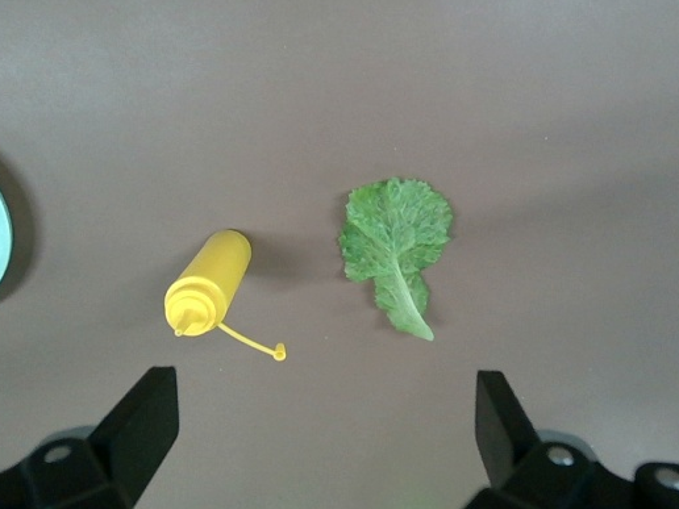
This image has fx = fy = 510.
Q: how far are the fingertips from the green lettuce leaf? About 0.355 meters
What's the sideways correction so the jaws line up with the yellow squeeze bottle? Left: 0.111 meters
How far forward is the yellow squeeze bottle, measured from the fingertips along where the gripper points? About 0.214 meters
